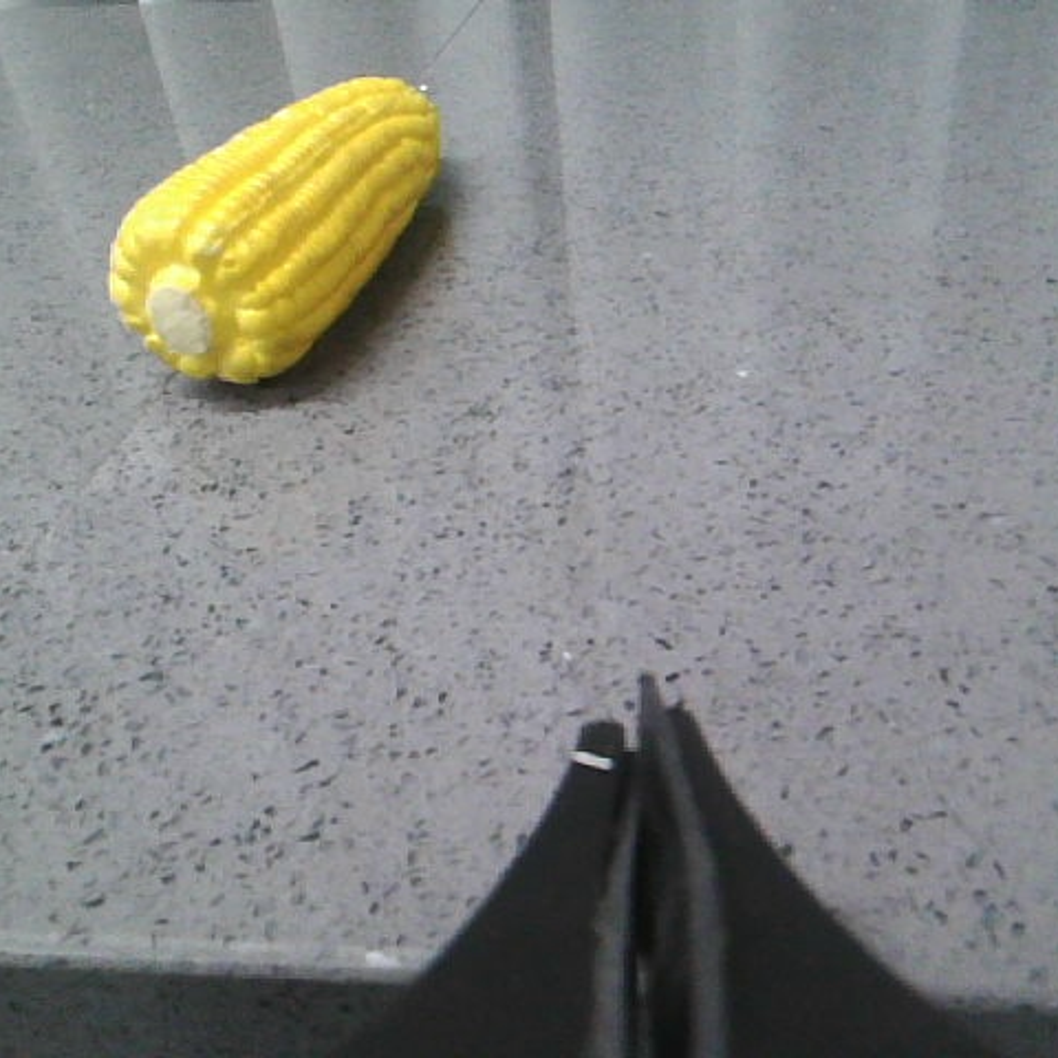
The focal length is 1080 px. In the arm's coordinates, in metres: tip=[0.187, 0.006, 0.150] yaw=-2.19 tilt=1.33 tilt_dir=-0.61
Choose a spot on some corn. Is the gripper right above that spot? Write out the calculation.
Corn: pixel (276, 225)
Going straight down, the gripper lands at: (674, 1026)
Error right in the image ≈ -0.086 m
Error up in the image ≈ 0.176 m
Image right, in the arm's axes = (cos(yaw), sin(yaw)) = (cos(-2.19), sin(-2.19)) = (-0.580, -0.814)
Image up, in the arm's axes = (-sin(yaw), cos(yaw)) = (0.814, -0.580)
Move = error right * image right + error up * image up = -0.086 * (-0.580, -0.814) + 0.176 * (0.814, -0.580) = (0.193, -0.032) m
New position = tip + move = (0.187, 0.006) + (0.193, -0.032) = (0.380, -0.026) m
Length of the move = sqrt(0.193^2 + (-0.032)^2) = 0.196 m
Lined up (within 0.02 m)? 0.196 >= 0.02, so no
